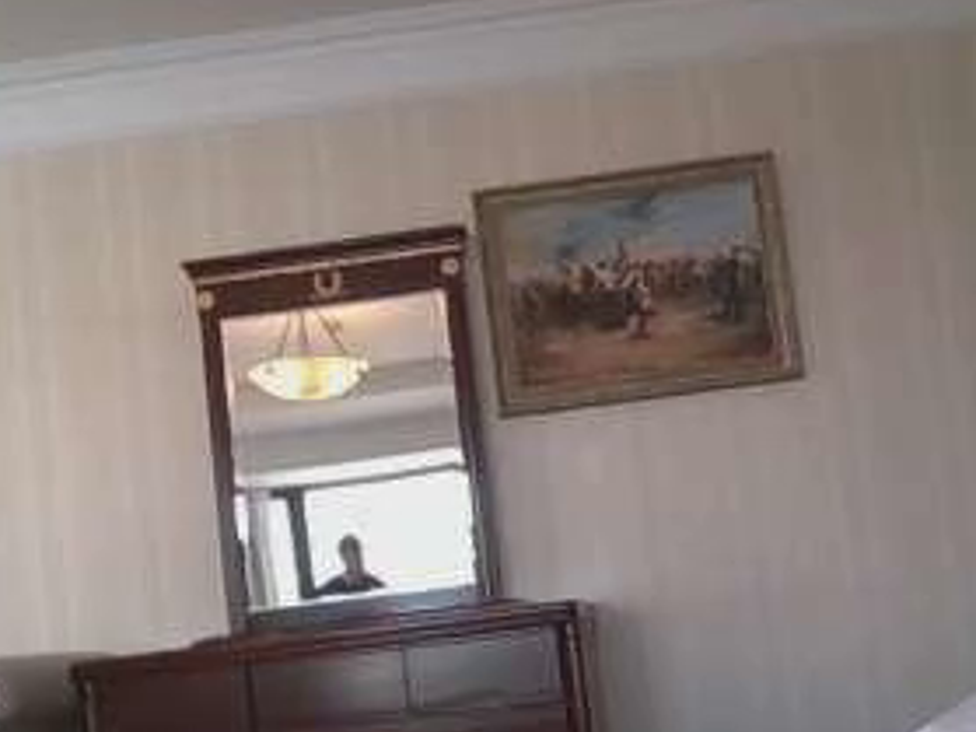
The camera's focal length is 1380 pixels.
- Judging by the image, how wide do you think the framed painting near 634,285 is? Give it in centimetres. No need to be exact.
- 78cm
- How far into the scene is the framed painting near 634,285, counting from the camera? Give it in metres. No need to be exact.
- 3.58m
